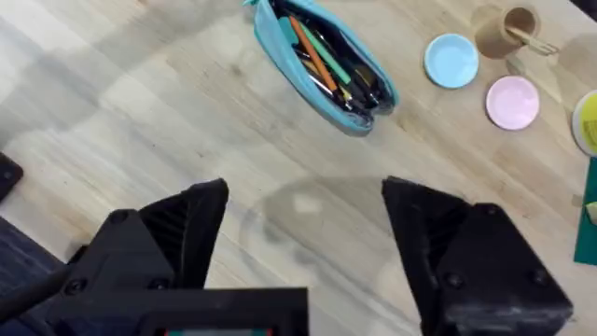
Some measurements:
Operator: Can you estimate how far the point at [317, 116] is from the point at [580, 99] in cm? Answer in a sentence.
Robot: The segment joining the point at [580, 99] and the point at [317, 116] has a length of 40.1 centimeters.
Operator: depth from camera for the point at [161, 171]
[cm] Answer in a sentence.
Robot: Seen from the camera, the point at [161, 171] lies at a depth of 49.1 centimeters.
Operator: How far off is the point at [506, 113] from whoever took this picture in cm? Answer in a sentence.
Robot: The distance between the lens and the point at [506, 113] is 50.5 centimeters.
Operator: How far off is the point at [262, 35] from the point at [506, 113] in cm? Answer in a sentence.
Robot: The real-world distance between the point at [506, 113] and the point at [262, 35] is approximately 37.2 centimeters.
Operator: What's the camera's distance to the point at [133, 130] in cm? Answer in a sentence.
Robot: Looking through the camera, the point at [133, 130] is about 48.9 centimeters away.
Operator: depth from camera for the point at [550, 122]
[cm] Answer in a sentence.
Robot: The photo places the point at [550, 122] at a depth of 51.4 centimeters.
